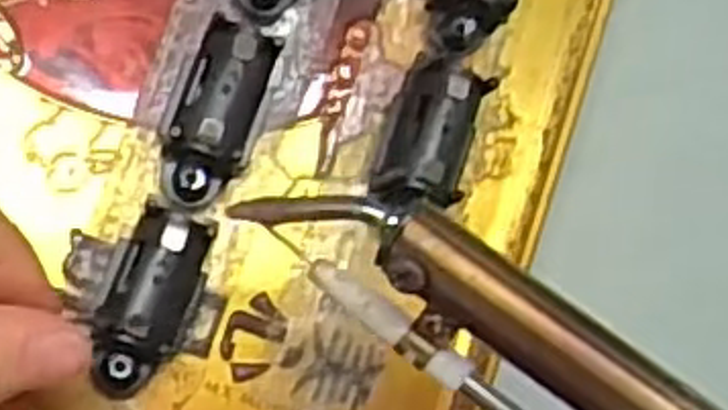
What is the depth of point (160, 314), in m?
0.22
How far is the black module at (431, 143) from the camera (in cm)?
23.6
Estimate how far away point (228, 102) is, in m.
0.22
